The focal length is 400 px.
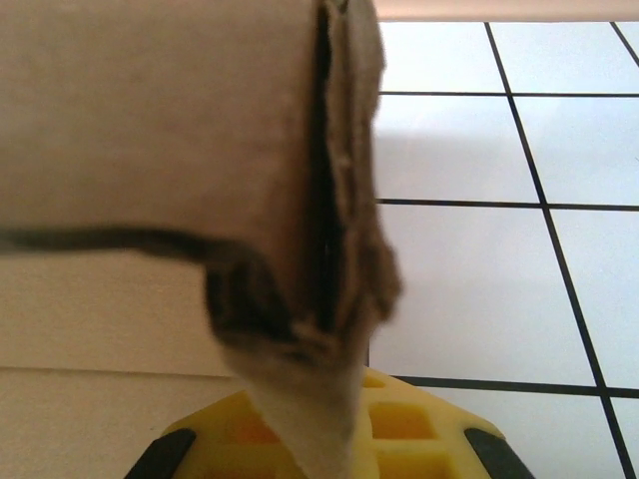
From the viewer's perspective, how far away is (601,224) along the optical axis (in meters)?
0.211

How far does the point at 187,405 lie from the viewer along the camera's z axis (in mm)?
164

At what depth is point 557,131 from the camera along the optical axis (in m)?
0.252

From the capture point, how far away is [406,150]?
24.8cm

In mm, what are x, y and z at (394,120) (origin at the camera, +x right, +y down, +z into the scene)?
(51, -83, 264)

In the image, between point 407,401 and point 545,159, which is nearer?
point 407,401

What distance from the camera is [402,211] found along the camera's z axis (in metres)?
0.221

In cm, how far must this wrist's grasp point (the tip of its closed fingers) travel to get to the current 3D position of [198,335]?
9.6

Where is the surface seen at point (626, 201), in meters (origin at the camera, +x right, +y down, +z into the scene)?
(0.172, -0.024, 0.219)

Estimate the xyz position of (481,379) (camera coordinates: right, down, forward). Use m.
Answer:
(0.070, 0.059, 0.169)

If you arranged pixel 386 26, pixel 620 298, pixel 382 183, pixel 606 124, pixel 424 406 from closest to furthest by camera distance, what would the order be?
pixel 424 406
pixel 620 298
pixel 382 183
pixel 606 124
pixel 386 26

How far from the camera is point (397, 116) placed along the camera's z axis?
0.266 m

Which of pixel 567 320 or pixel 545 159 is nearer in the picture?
pixel 567 320

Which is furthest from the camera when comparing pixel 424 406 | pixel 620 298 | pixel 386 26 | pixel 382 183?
pixel 386 26

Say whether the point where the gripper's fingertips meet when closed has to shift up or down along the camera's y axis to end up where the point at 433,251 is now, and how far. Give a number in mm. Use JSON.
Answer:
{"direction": "up", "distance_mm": 30}

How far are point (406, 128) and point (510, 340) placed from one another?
14.8cm

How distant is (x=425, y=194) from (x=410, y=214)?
0.70 inches

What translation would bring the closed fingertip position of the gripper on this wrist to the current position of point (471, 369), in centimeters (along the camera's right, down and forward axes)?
(6.5, 2.1, 7.9)

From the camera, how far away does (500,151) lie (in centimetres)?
24.4

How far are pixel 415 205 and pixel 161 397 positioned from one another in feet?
0.526

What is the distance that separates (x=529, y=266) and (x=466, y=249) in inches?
1.24

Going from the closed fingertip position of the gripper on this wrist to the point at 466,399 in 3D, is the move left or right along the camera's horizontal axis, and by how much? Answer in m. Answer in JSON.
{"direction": "right", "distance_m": 0.060}

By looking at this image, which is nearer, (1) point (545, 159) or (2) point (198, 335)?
(2) point (198, 335)

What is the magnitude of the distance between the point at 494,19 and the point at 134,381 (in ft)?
1.235

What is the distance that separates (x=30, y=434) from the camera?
161 mm

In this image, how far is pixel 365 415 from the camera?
0.068 m
